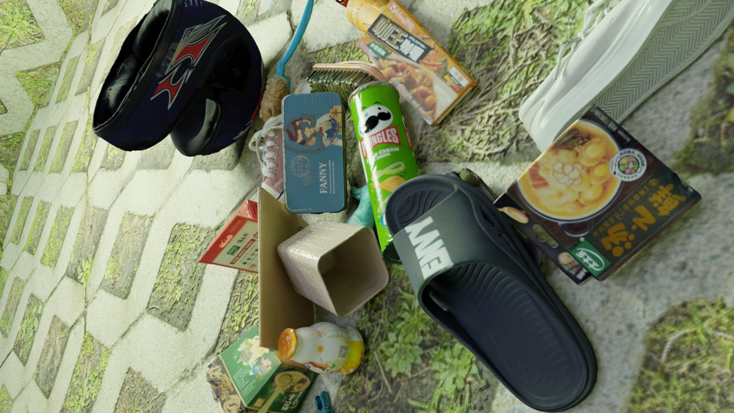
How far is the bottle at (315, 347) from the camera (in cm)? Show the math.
Edges: (278, 345), (364, 349)
Actual span across the view ≈ 10.6 cm
Span in pixels = sqrt((364 - 278)^2 + (349 - 345)^2) = 86 px
Focal length ≈ 530 px
Depth = focal length * actual span / span in pixels = 530 * 10.6 / 86 = 65.3 cm
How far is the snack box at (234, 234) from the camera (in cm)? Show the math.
Edges: (247, 200), (247, 271)
Actual span across the view ≈ 11.0 cm
Span in pixels = 271 - 200 = 71 px
Depth = focal length * actual span / span in pixels = 530 * 11.0 / 71 = 82.1 cm
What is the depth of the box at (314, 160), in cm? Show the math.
Edges: (312, 93), (316, 213)
Actual span across the view ≈ 17.1 cm
Span in pixels = sqrt((316 - 312)^2 + (213 - 93)^2) = 120 px
Depth = focal length * actual span / span in pixels = 530 * 17.1 / 120 = 75.5 cm
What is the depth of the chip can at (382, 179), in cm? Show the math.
Edges: (360, 87), (399, 264)
Actual span across the view ≈ 23.0 cm
Span in pixels = sqrt((399 - 360)^2 + (264 - 87)^2) = 181 px
Depth = focal length * actual span / span in pixels = 530 * 23.0 / 181 = 67.3 cm
